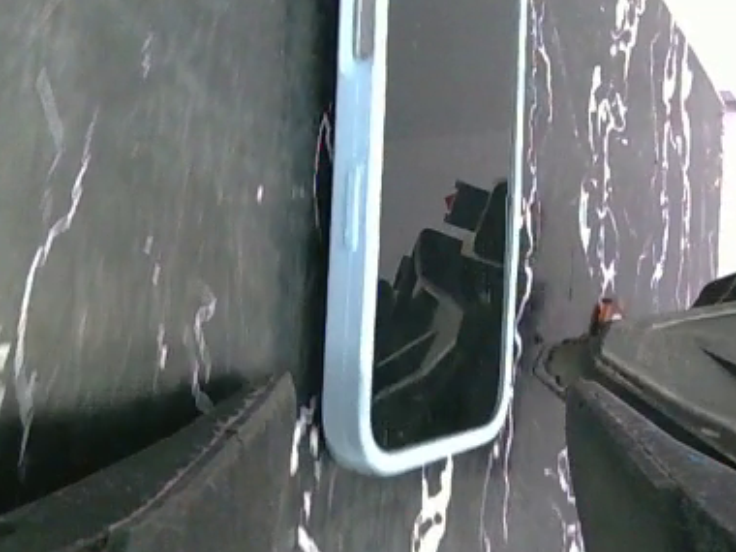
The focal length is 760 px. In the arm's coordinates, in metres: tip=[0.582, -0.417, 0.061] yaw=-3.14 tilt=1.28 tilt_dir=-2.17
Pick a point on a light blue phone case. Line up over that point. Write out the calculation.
Light blue phone case: at (345, 405)
Spot straight below the gripper: (357, 393)
Error right in the picture ≈ -0.001 m
Error up in the picture ≈ -0.002 m
Picture right, in the arm's axes = (cos(yaw), sin(yaw)) = (cos(-3.14), sin(-3.14)) = (-1.000, -0.002)
Picture up, in the arm's axes = (-sin(yaw), cos(yaw)) = (0.002, -1.000)
Move = error right · picture right + error up · picture up = -0.001 · (-1.000, -0.002) + (-0.002) · (0.002, -1.000) = (0.001, 0.002) m
Target = tip + move = (0.582, -0.417) + (0.001, 0.002) = (0.583, -0.415) m
Distance to move = √(0.001² + 0.002²) = 0.002 m
Lined up already (within 0.02 m)? 0.002 < 0.02, so yes
